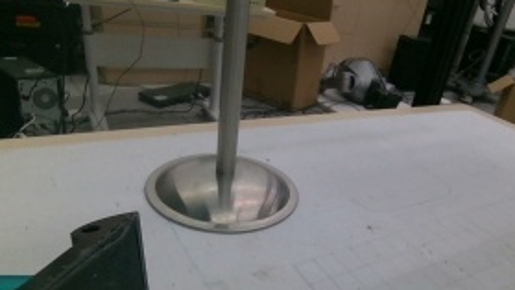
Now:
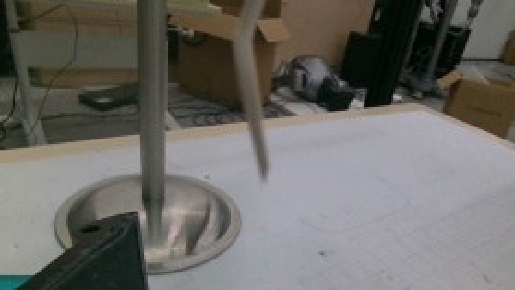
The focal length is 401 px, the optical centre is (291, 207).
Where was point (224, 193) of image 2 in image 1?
[283, 173]
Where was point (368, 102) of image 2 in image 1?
[415, 104]
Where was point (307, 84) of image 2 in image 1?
[354, 86]
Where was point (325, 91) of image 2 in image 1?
[372, 93]
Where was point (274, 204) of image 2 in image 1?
[326, 185]
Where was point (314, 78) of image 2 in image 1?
[362, 80]
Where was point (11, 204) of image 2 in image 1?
[110, 173]
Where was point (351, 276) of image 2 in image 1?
[395, 247]
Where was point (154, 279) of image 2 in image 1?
[225, 237]
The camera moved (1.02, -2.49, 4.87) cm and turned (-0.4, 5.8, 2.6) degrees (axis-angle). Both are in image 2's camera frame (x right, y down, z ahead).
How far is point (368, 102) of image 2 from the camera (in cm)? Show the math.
Match in image 1: (415, 104)
Lens distortion: small
Without the rotation = (415, 104) rotated by (0.4, -5.8, -2.6) degrees = (367, 99)
Shift in y = 99 - 102 = -3 px, too small to triangulate
Depth ≈ 180.9 cm
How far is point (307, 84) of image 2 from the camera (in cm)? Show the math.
Match in image 1: (354, 86)
Lens distortion: small
Without the rotation = (354, 86) rotated by (0.4, -5.8, -2.6) degrees = (307, 82)
Shift in y = 82 - 84 = -2 px, too small to triangulate
Depth ≈ 258.1 cm
